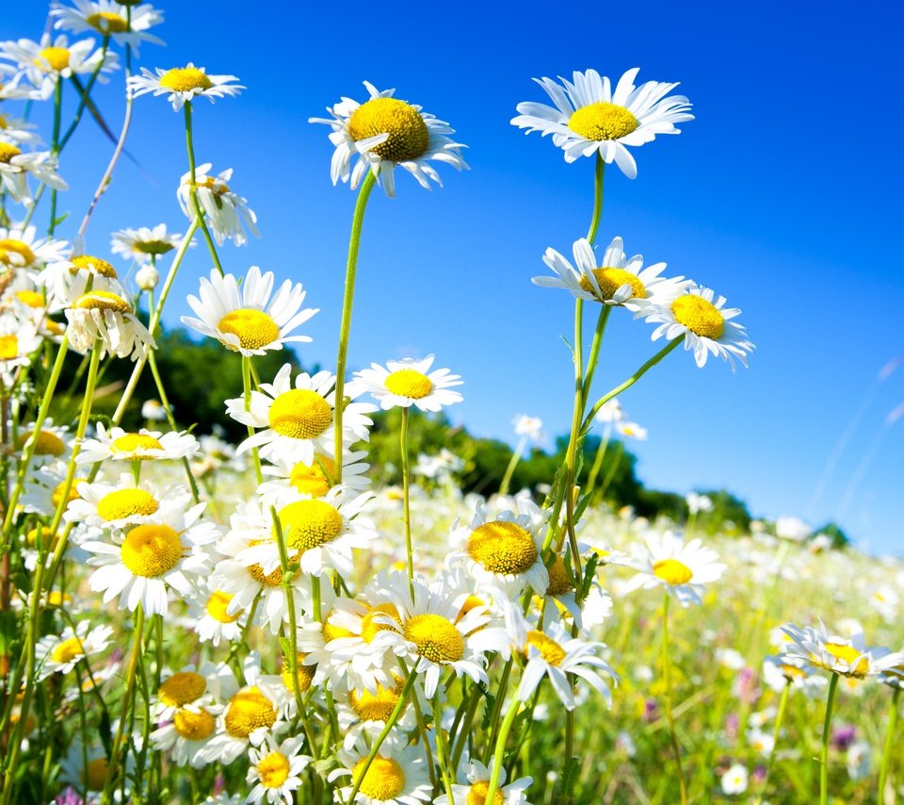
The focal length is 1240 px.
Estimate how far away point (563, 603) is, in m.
0.311
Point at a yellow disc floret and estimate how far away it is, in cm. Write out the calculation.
Pixel: (393, 125)
Edge pixels: (354, 111), (429, 145)
Apparent size = sqrt((429 - 354)**2 + (145 - 111)**2) = 82 px
Real size ~ 1.9 cm
Depth = focal length * real size / apparent size = 1240 * 1.9 / 82 = 28.7 cm
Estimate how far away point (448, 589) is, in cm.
30.2
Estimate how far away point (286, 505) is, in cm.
29.7
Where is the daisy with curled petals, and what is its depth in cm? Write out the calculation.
Pixel: (604, 116)
Edge pixels: (513, 118), (692, 116)
Apparent size = sqrt((692 - 513)**2 + (118 - 116)**2) = 179 px
Real size ~ 4.5 cm
Depth = focal length * real size / apparent size = 1240 * 4.5 / 179 = 31.2 cm
